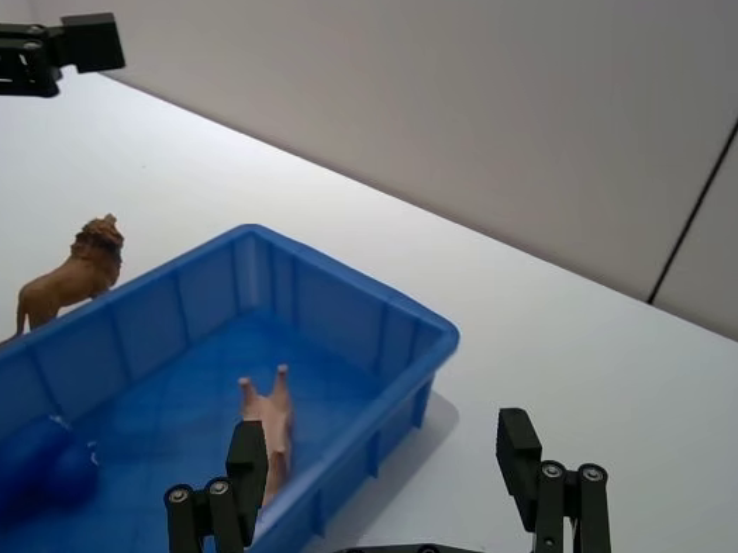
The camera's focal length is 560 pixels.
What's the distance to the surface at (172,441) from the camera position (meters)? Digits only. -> 0.324
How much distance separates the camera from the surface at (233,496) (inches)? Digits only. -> 5.6
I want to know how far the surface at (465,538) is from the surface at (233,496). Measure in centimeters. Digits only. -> 19.9
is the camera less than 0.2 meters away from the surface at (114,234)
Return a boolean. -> False
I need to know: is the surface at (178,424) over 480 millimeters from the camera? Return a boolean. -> False
